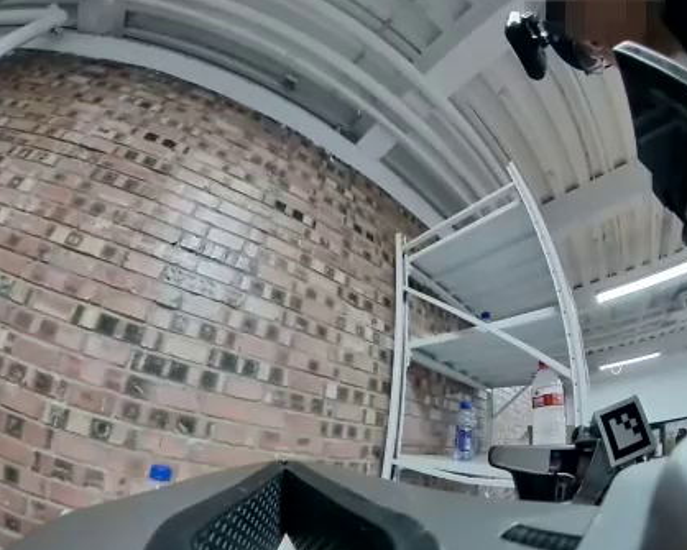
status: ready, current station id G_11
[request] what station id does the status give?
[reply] G_11
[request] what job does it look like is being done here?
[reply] possibly handling bottles near a shelf
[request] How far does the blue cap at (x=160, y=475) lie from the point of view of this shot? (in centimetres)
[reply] 20 cm
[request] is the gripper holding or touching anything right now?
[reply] it doesn't look like it's holding anything that can be seen.
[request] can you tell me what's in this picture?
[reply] a tilted wide-angle view of a room with a brick wall, a white metal shelf with some bottles on it, and part of a gripper along the bottom.
